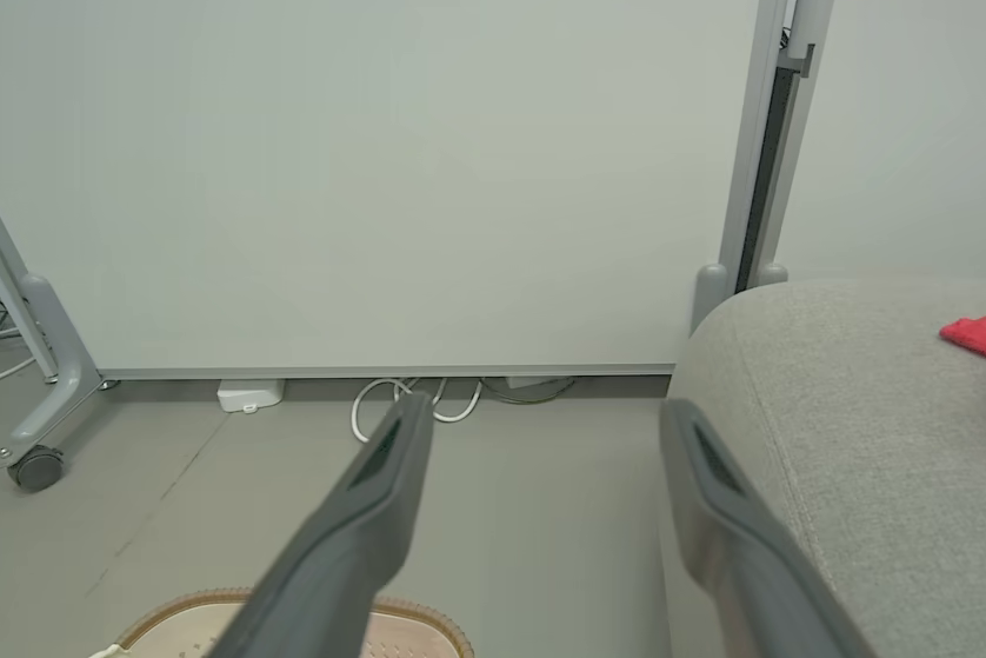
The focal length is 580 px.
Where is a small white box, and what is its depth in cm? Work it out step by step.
Pixel: (244, 394)
Edges: (218, 396), (281, 396)
Size in pixels = 281 - 218 = 63 px
Physical size ≈ 9.7 cm
Depth = focal length · physical size / size in pixels = 580 · 9.7 / 63 = 89.3 cm
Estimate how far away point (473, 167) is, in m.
0.70
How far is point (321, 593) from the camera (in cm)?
6.9
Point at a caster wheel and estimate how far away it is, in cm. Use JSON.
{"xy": [34, 471], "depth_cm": 77.0}
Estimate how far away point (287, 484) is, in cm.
79.0
